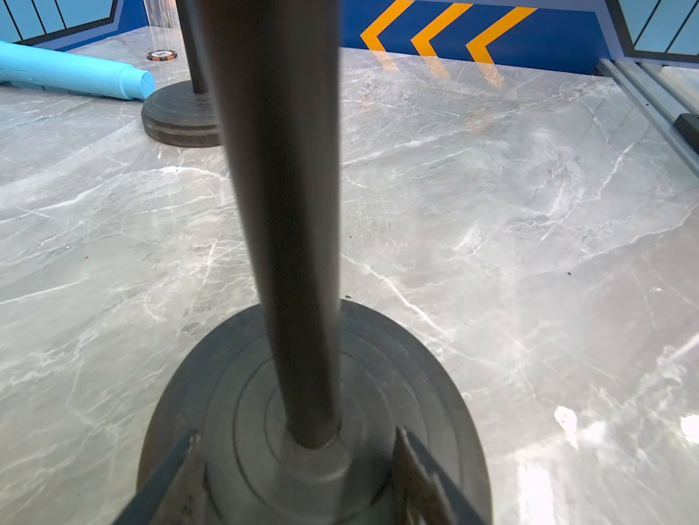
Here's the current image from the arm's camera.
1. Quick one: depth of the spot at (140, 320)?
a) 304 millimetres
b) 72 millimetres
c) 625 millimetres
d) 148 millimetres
d
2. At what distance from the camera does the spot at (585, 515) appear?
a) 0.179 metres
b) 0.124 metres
b
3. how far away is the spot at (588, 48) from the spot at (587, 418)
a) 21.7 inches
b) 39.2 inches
a
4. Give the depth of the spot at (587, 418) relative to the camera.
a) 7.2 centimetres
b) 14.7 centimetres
b
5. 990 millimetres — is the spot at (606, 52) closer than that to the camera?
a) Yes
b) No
a
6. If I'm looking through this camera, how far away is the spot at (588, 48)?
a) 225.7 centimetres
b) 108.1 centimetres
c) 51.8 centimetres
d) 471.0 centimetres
c
